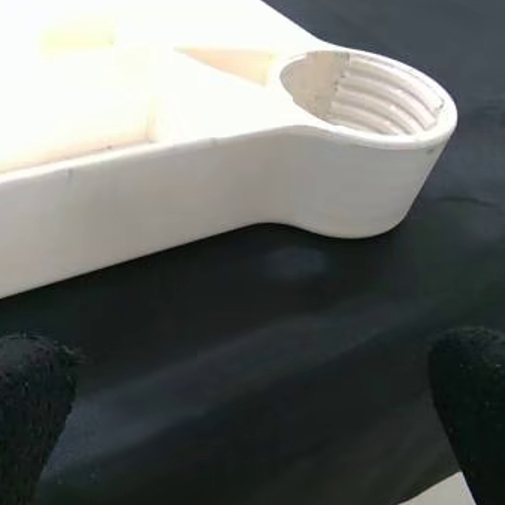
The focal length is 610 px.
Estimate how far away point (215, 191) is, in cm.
16.7
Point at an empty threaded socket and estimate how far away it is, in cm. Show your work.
Pixel: (365, 94)
Edges: (284, 67), (440, 116)
Size in the image = √((440 - 284)² + (116 - 67)²) = 164 px
Actual size ≈ 5.1 cm
Depth = focal length · actual size / size in the image = 610 · 5.1 / 164 = 19.0 cm
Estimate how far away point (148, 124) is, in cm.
21.1
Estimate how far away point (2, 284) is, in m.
0.156
